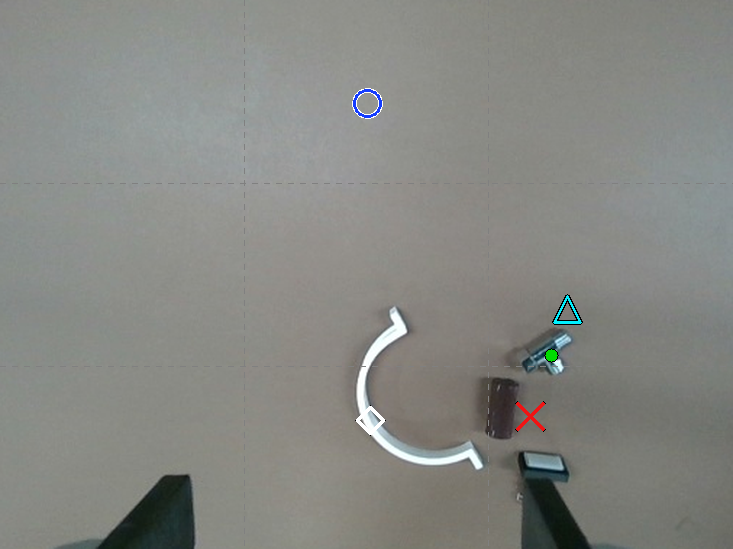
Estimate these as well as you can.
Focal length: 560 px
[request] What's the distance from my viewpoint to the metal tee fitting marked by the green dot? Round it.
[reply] 58 centimetres.
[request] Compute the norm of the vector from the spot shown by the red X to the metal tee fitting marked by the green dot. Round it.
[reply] 8 centimetres.
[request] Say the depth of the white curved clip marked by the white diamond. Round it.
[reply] 61 centimetres.
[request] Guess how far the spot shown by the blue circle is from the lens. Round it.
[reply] 59 centimetres.
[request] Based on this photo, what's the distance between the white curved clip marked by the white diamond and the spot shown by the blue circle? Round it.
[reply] 34 centimetres.
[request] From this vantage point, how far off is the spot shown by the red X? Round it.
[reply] 61 centimetres.
